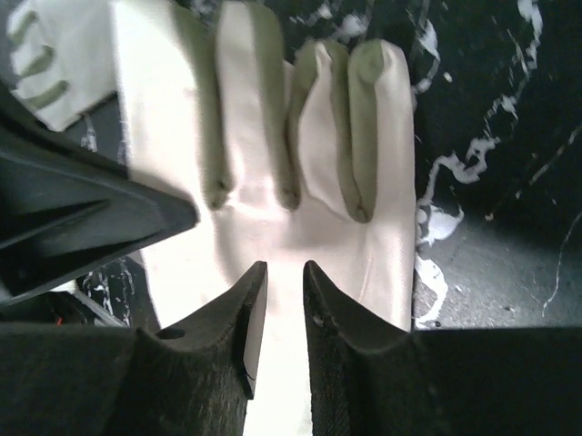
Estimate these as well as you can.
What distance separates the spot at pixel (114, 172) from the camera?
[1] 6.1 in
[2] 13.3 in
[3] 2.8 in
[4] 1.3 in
1
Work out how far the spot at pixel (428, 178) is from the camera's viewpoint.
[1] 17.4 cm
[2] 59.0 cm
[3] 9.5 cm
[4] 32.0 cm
1
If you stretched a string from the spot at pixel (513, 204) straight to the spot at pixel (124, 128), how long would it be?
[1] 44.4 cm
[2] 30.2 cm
2
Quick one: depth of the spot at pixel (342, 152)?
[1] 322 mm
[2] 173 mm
2
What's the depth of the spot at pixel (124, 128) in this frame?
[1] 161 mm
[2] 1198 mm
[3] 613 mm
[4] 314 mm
4
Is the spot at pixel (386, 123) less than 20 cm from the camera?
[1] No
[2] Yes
2
